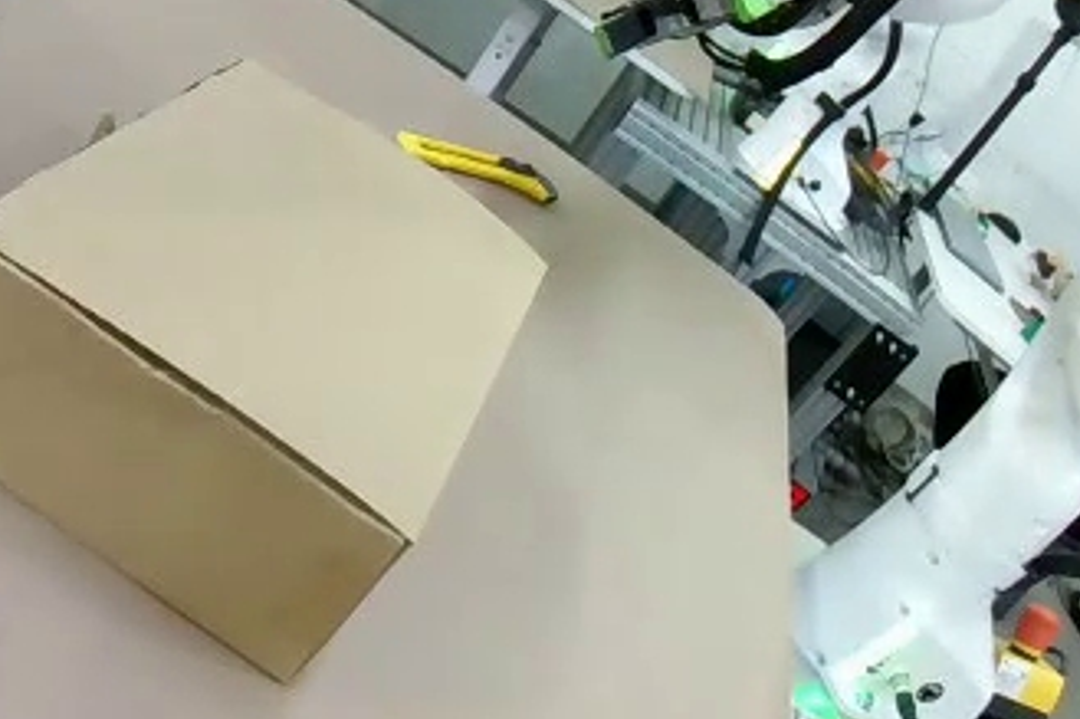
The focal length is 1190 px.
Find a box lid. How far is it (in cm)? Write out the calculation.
Location: (260, 238)
Opposite edges: (109, 139), (484, 398)
Size in the image = √((484 − 109)² + (398 − 139)²) = 456 px
Physical size ≈ 17.5 cm
Depth = focal length × physical size ÷ size in the image = 1190 × 17.5 ÷ 456 = 45.7 cm
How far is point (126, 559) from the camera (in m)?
0.411
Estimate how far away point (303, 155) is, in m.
0.517
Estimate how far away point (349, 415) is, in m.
0.396
